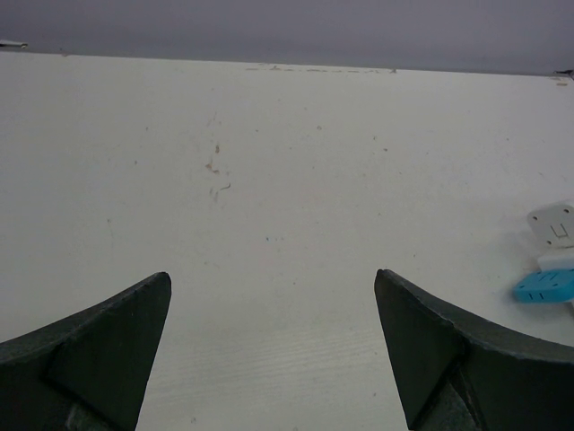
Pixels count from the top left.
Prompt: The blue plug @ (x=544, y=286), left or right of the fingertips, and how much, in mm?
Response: right 301 millimeters

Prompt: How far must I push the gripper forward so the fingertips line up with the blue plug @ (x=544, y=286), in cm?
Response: approximately 12.5 centimeters

